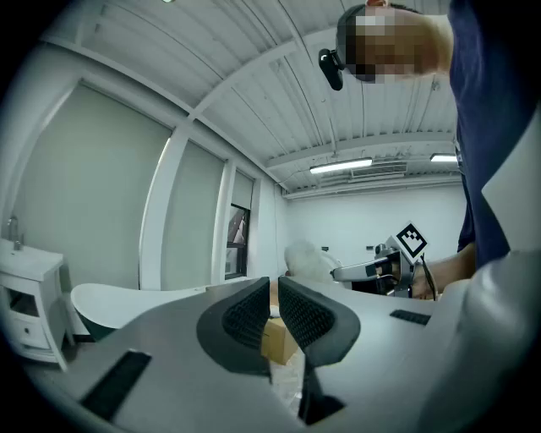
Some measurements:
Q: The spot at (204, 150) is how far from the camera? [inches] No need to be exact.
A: about 66 inches
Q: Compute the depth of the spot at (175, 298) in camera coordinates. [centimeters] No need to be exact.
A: about 96 centimeters
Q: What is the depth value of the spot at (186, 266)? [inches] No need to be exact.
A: about 55 inches
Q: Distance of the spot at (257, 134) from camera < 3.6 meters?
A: yes
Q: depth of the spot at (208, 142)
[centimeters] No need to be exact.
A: about 158 centimeters
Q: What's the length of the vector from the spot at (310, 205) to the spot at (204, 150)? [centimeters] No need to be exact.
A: about 288 centimeters
